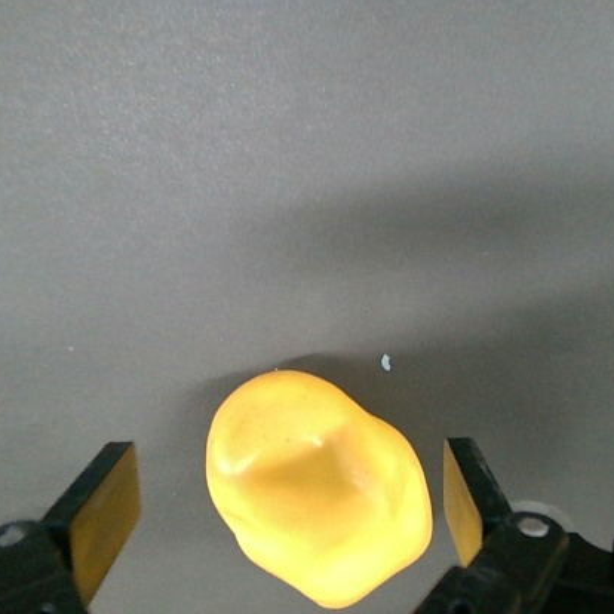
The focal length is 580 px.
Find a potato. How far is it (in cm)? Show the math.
Location: (318, 503)
Edges: (214, 416), (414, 560)
Size in the image = √((414 - 214)² + (560 - 416)²) = 246 px
True size ≈ 8.7 cm
Distance from the camera = focal length × true size / size in the image = 580 × 8.7 / 246 = 20.5 cm
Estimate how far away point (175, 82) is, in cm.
21.2
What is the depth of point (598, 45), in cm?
20.7
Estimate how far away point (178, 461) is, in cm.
24.1
